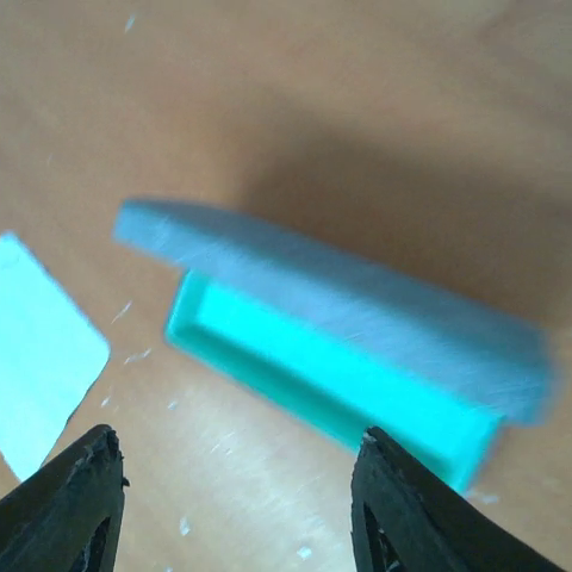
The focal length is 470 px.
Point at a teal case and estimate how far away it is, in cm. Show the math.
Position in the image: (318, 375)
Edge pixels: (171, 312), (483, 458)
Size in the image = sqrt((483 - 171)^2 + (458 - 312)^2) = 344 px
Physical size: about 16.1 cm
Depth = focal length * physical size / size in the image = 470 * 16.1 / 344 = 22.0 cm
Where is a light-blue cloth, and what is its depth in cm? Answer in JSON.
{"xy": [28, 354], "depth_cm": 33.8}
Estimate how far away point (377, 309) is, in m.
0.138
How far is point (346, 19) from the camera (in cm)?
23.0
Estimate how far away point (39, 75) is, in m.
0.343
